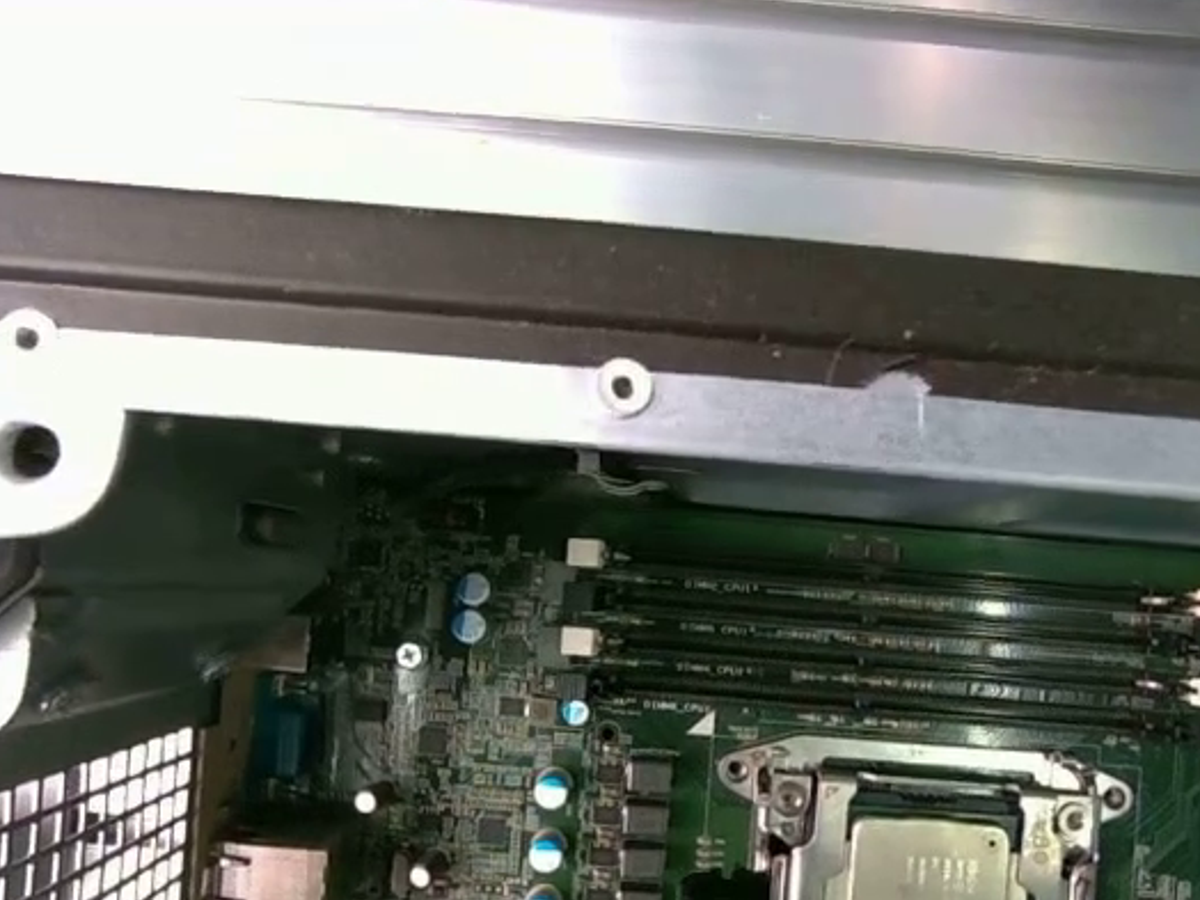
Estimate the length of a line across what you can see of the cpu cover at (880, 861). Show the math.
Physical size ≈ 8.0 cm
Opposite edges: (761, 844), (1092, 892)
Size in pixels = √((1092 - 761)² + (892 - 844)²) = 334 px
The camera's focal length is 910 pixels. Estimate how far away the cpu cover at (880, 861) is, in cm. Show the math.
Depth = focal length × physical size / size in pixels = 910 × 8.0 / 334 = 21.8 cm
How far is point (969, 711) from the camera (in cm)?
22.2
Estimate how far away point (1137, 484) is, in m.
0.076
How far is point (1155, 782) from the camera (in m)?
0.224
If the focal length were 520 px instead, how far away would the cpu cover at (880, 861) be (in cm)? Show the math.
Depth = focal length × physical size / size in pixels = 520 × 8.0 / 334 = 12.5 cm
